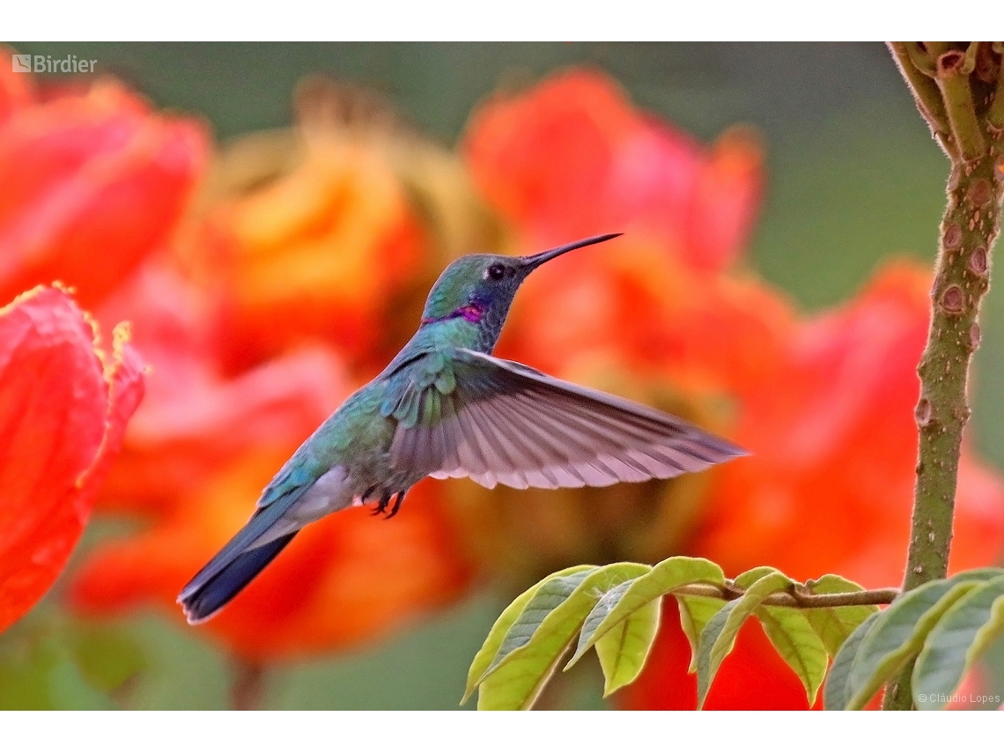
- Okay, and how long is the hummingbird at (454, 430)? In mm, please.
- Approximately 124 millimeters.
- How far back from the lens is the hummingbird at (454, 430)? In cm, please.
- Approximately 36.8 centimeters.
